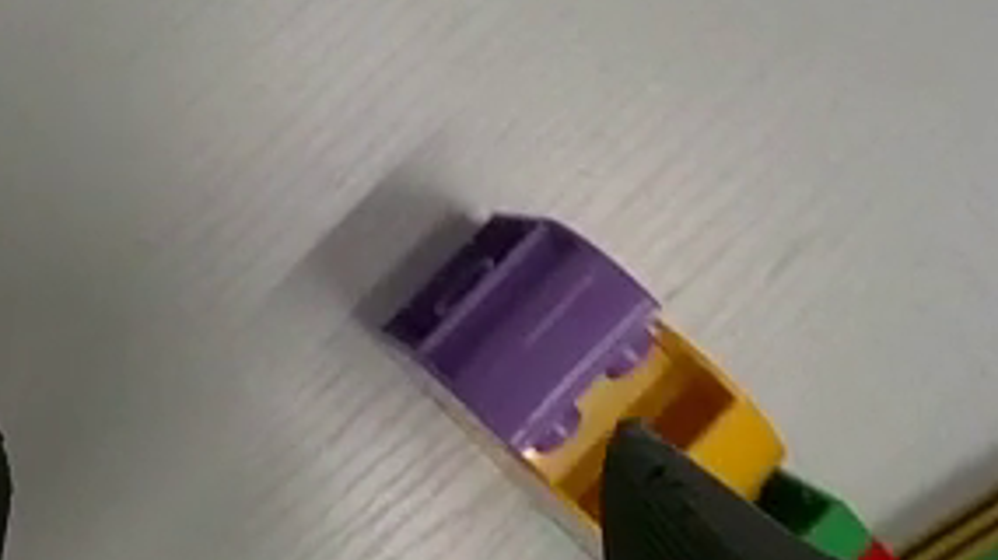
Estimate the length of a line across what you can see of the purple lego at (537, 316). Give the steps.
Physical size ≈ 3.1 cm
Edge pixels: (460, 398), (598, 253)
Apparent size = sqrt((598 - 460)^2 + (398 - 253)^2) = 200 px
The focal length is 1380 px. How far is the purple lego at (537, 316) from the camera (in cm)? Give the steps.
Distance from the camera = focal length * physical size / apparent size = 1380 * 3.1 / 200 = 21.4 cm
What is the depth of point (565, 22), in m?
0.265
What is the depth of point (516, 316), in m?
0.211
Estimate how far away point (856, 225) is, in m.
0.280
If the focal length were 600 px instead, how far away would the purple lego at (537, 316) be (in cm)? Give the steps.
Distance from the camera = focal length * physical size / apparent size = 600 * 3.1 / 200 = 9.3 cm
